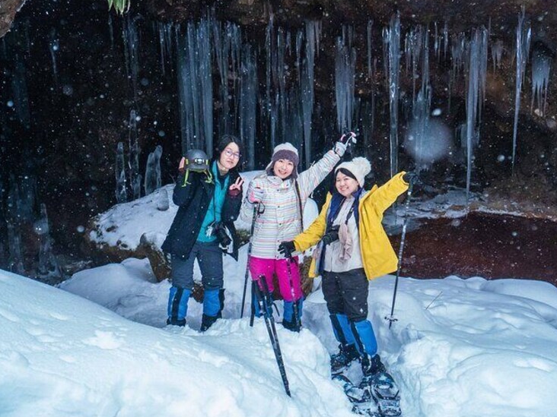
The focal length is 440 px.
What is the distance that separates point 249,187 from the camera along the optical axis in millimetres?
4013

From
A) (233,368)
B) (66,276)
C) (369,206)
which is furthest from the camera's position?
(66,276)

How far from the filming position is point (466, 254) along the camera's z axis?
31.5 feet

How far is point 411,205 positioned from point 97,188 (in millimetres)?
9124

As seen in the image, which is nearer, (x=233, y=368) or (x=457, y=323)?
(x=233, y=368)

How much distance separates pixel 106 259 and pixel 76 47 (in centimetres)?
669

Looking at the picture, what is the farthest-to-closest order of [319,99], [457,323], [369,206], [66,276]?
[319,99]
[66,276]
[457,323]
[369,206]

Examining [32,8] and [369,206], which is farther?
[32,8]

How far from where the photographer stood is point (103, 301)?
5772mm

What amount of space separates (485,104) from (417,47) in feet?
9.95

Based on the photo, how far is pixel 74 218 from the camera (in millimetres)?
12583

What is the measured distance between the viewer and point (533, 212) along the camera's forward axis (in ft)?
38.7

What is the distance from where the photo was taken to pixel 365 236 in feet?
11.5

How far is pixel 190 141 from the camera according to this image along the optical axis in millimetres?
11687

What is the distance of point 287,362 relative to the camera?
131 inches

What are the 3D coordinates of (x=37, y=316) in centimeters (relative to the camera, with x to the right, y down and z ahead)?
(-145, 65, 268)

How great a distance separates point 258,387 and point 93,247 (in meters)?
5.84

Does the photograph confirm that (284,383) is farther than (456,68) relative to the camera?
No

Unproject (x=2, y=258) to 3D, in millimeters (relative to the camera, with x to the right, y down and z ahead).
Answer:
(-7132, 1300, 11567)

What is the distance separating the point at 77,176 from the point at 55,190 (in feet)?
2.46

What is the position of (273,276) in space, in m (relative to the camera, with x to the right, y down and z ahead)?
(-0.06, 0.84, 5.41)

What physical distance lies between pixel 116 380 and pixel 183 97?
9833 millimetres

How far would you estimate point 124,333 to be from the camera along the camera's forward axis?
2.79 m
